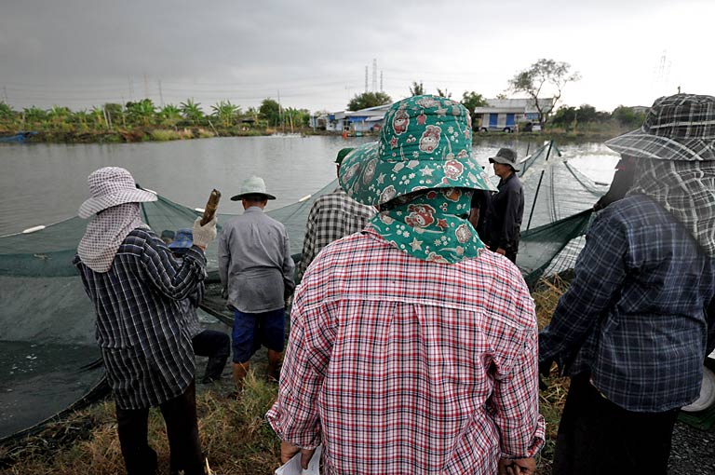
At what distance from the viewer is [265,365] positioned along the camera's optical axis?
308cm

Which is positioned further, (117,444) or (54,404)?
(54,404)

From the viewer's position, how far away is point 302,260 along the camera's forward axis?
2.24 metres

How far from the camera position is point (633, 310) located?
1199 mm

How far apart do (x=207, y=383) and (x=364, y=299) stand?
2.44 meters

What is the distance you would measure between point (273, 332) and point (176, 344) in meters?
1.16

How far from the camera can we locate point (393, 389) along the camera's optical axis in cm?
88

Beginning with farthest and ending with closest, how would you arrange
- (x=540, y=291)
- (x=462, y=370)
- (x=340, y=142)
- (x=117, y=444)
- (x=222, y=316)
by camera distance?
(x=340, y=142)
(x=540, y=291)
(x=222, y=316)
(x=117, y=444)
(x=462, y=370)

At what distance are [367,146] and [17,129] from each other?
40.0 m

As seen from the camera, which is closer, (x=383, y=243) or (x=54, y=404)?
(x=383, y=243)

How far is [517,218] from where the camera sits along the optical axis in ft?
11.5

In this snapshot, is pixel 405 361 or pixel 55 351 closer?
pixel 405 361

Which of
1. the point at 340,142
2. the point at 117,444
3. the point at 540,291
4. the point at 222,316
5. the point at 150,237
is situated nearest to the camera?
the point at 150,237

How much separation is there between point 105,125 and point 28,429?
3607 cm

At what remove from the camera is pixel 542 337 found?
138 cm

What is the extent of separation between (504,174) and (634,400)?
2600 mm

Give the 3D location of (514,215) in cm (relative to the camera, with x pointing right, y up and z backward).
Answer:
(133, 19, -347)

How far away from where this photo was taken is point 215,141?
29.8 meters

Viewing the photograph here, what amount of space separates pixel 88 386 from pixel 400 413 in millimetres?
2448

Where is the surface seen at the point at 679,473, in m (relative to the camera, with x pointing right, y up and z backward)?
(1.44, -1.06, -1.84)

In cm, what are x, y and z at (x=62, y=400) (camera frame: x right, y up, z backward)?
(-175, -97, -243)

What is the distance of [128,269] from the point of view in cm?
150

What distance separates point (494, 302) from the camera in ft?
2.80
